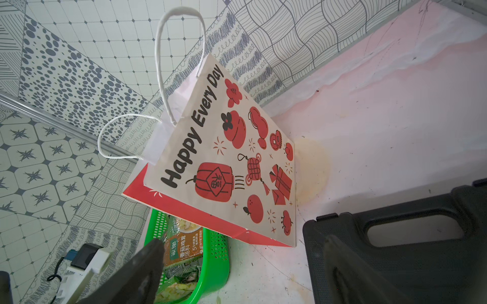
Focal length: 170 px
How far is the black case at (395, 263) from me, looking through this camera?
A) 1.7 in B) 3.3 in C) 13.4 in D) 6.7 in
D

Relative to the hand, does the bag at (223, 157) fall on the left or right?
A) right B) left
B

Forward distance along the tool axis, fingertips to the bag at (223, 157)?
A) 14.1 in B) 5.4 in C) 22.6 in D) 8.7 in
B

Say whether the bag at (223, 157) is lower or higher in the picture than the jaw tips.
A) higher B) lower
A

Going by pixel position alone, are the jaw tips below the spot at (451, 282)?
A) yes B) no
B

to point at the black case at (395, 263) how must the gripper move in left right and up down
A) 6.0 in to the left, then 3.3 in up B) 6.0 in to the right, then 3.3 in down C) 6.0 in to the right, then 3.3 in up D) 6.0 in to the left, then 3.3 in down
B

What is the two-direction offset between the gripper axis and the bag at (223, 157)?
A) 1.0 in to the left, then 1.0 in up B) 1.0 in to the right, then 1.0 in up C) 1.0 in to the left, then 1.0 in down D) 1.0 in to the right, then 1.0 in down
C

